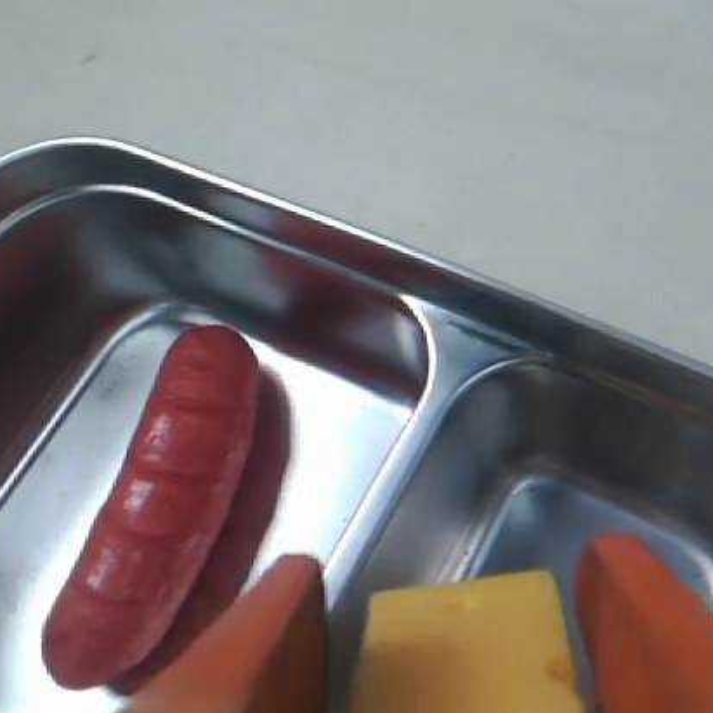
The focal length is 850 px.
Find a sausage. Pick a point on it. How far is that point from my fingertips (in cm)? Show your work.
Where the fingertips would meet: at (464, 619), depth ~ 12.0 cm
Sausage: at (165, 510), depth ~ 20.4 cm
Ahead = object depth - fingertip depth = 20.4 - 12.0 = 8.4 cm
Right of the fingertips ~ -7.0 cm
Down from the fingertips ~ -0.2 cm
Total distance = sqrt(ahead**2 + right**2 + down**2) = sqrt(8.4**2 + (-7.0)**2 + (-0.2)**2) = 10.9 cm
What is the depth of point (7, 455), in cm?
24.3
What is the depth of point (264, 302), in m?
0.230
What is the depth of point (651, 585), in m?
0.100
